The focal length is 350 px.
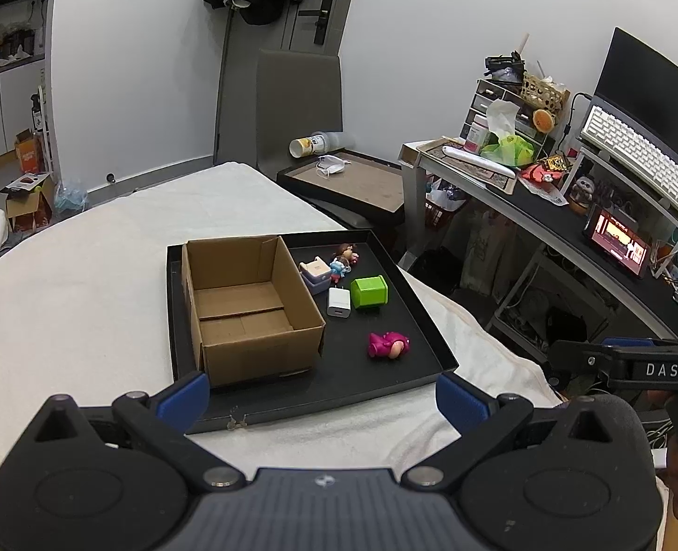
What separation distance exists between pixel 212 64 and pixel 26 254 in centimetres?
150.3

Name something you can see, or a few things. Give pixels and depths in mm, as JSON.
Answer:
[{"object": "grey chair", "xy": [299, 97], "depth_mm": 1074}, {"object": "pale cube-shaped toy", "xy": [314, 273], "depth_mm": 579}, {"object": "green cube", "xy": [368, 292], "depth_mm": 576}, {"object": "pink toy", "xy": [388, 345], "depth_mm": 519}, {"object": "white charger", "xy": [338, 303], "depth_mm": 574}, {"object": "black tray", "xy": [426, 370], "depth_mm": 534}]

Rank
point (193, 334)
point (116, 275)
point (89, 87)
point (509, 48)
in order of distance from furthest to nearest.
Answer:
1. point (89, 87)
2. point (509, 48)
3. point (116, 275)
4. point (193, 334)

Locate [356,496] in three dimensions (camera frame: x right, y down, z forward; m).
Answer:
(0.003, 0.039, 0.052)

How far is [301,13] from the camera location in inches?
45.20

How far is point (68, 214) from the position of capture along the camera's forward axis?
1.221 meters

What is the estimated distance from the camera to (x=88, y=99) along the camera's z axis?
1.135 meters

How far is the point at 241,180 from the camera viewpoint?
2.868 feet

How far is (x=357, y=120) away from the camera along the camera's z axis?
1238 mm

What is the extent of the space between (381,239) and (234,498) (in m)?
1.062

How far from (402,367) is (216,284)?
330 mm

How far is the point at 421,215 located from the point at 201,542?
876mm

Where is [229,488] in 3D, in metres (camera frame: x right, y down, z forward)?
(-0.020, 0.039, 0.053)

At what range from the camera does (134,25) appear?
107.8 centimetres

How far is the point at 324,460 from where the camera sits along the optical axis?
0.387 metres

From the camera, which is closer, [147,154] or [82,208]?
[82,208]

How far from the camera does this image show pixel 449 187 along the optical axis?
97.8 centimetres

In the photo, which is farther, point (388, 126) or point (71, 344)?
point (388, 126)
